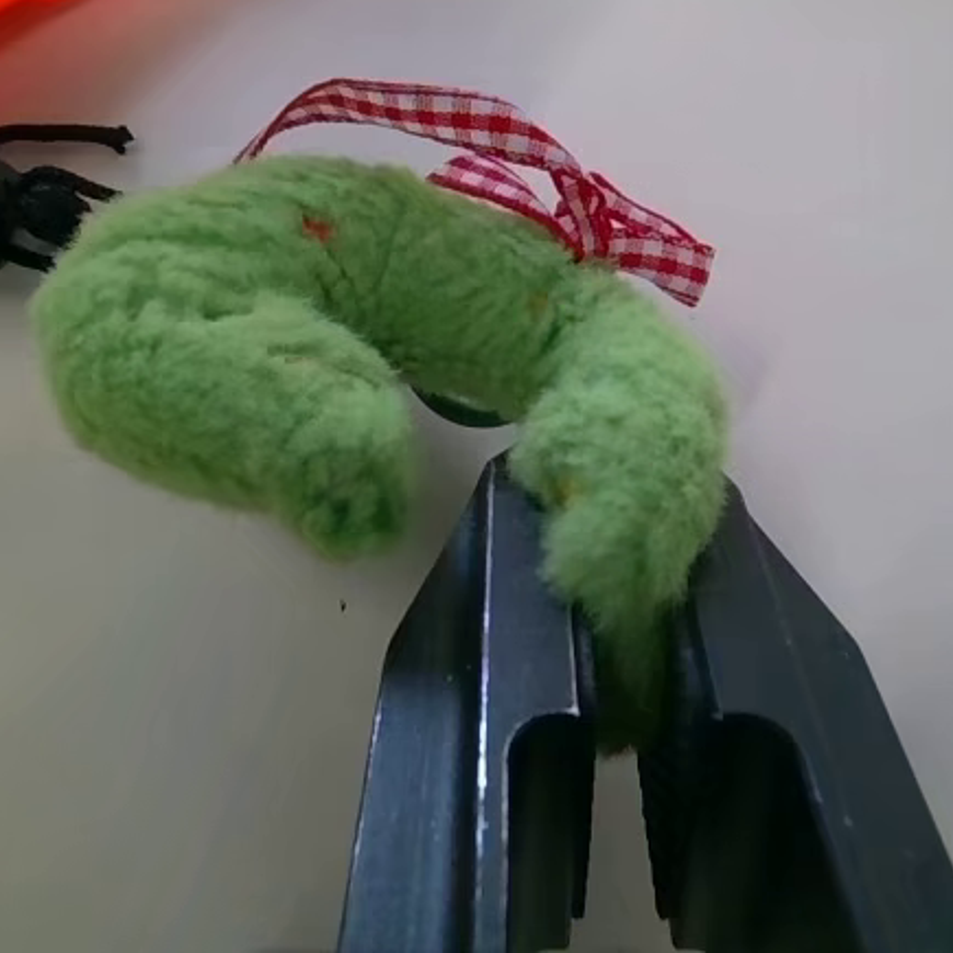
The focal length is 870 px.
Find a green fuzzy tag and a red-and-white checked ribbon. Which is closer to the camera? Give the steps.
Green fuzzy tag: pixel (362, 371), depth ≈ 7.5 cm
Red-and-white checked ribbon: pixel (583, 211), depth ≈ 9.7 cm
Compare the depths: 7.5 < 9.7
Closer to the camera: green fuzzy tag
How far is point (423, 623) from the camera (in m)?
0.065
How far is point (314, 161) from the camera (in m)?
0.094
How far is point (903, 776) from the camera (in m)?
0.058
